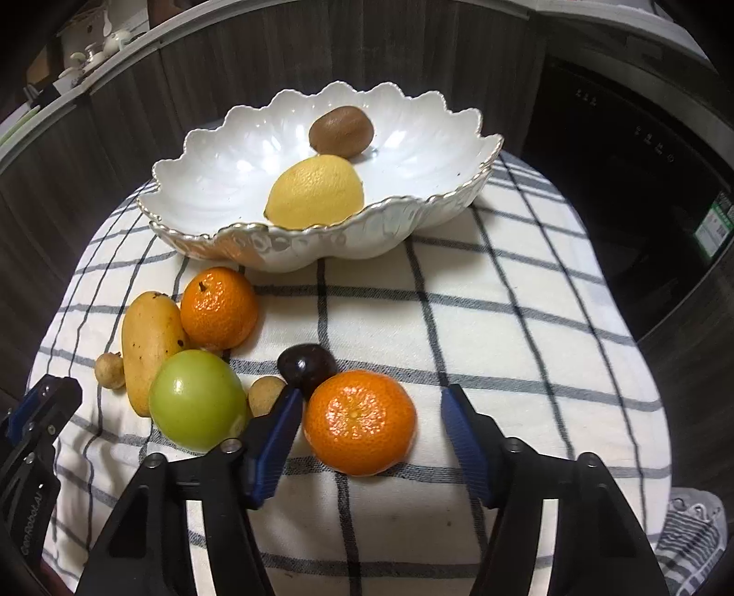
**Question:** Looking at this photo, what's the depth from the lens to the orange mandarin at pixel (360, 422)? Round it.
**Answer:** The orange mandarin at pixel (360, 422) sits about 10 cm away.

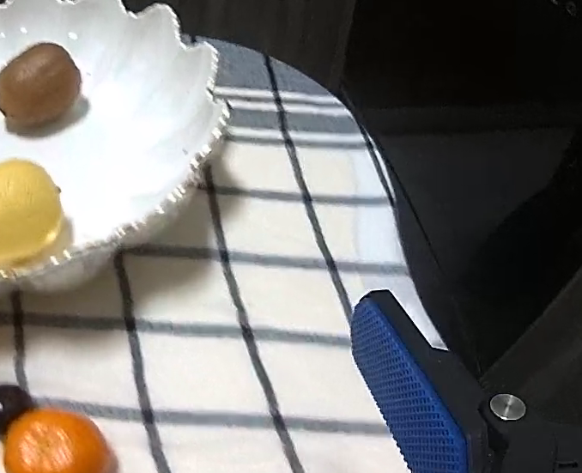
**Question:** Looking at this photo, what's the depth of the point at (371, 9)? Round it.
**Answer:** The point at (371, 9) sits about 79 cm away.

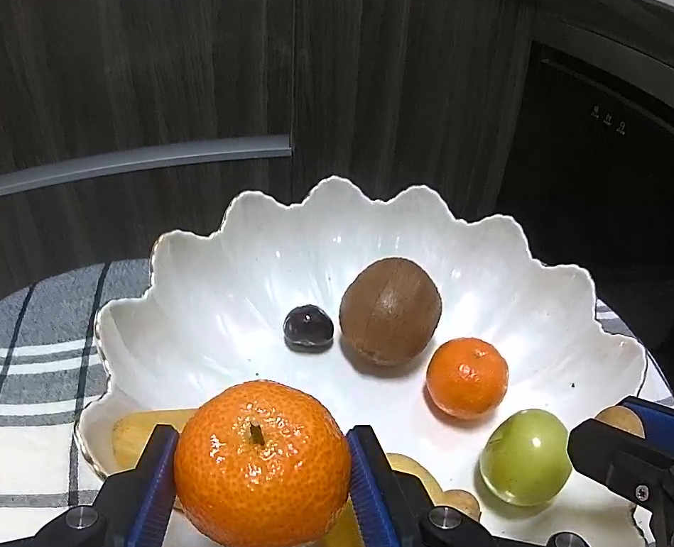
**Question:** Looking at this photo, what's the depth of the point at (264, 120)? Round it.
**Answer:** The point at (264, 120) sits about 66 cm away.

